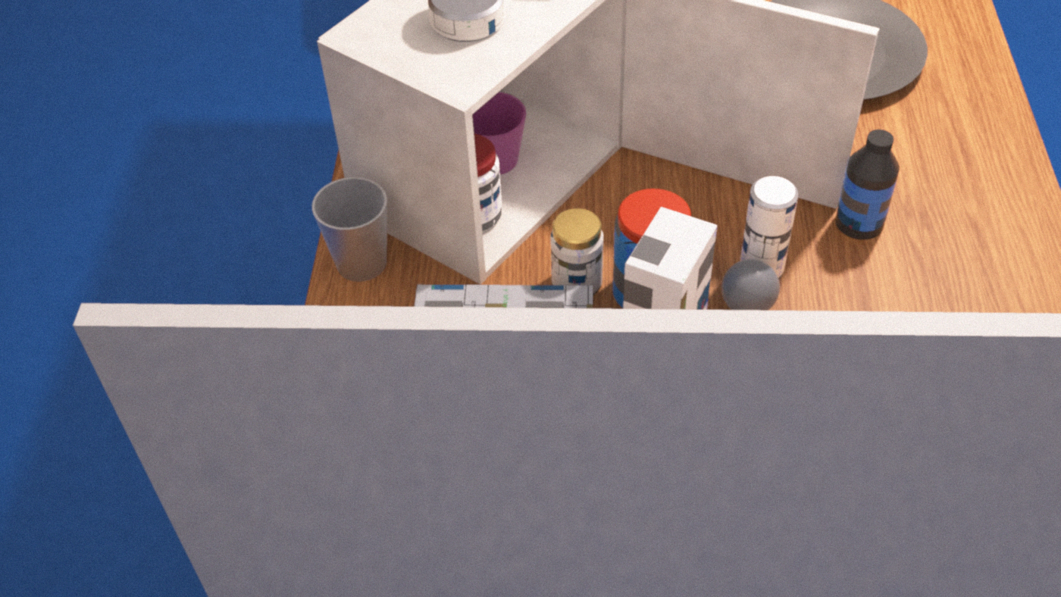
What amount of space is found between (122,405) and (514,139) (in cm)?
74.1

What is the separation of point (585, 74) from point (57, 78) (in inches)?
86.40

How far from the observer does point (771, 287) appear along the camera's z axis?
135.8cm

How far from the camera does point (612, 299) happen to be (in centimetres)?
142.4

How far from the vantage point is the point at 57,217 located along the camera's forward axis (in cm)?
288.5

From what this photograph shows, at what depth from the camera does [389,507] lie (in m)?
0.98

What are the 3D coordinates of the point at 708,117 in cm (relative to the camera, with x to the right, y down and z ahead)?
(22.3, -22.7, 149.5)

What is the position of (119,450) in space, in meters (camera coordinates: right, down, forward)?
(-0.837, 0.309, 2.433)

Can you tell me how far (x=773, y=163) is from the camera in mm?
1502

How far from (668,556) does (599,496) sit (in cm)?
11.2

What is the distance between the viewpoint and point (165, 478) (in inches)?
37.76

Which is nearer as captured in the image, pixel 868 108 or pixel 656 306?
pixel 656 306

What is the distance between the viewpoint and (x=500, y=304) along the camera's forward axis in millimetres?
1366

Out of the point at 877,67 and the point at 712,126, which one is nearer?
the point at 712,126

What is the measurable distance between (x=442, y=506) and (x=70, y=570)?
1.55 m

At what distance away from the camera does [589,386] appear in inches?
33.22

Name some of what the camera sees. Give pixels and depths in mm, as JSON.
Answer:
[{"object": "can", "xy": [770, 222], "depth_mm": 1348}, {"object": "bottle", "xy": [868, 188], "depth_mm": 1412}]

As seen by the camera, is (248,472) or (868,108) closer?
(248,472)
